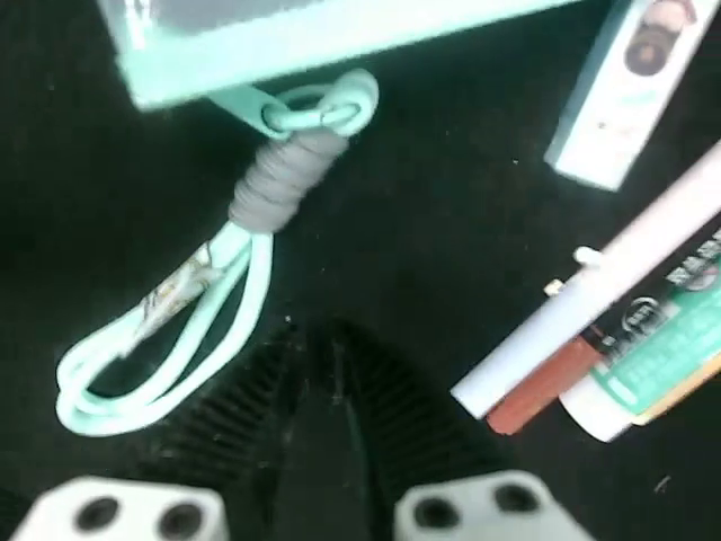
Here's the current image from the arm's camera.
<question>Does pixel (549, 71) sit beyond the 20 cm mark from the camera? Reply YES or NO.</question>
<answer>NO</answer>
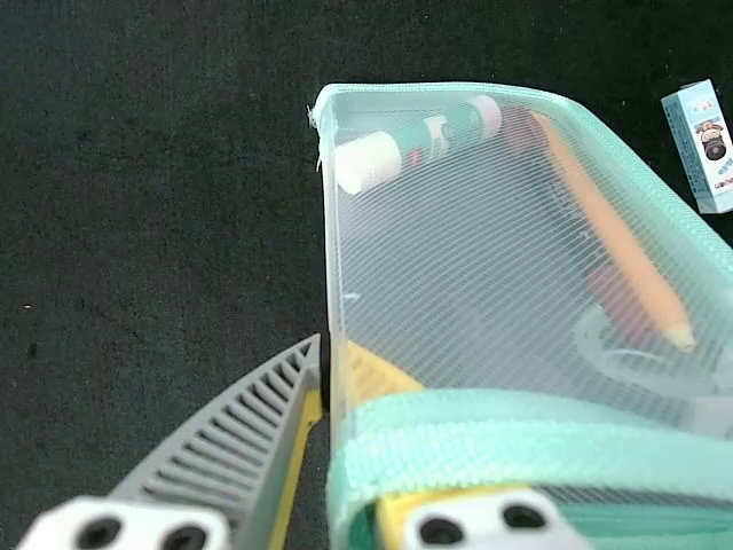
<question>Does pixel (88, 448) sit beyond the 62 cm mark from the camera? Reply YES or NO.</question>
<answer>NO</answer>
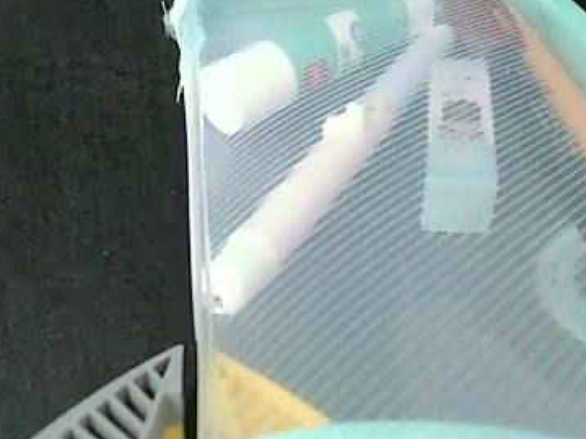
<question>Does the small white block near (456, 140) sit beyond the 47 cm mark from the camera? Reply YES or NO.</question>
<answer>NO</answer>
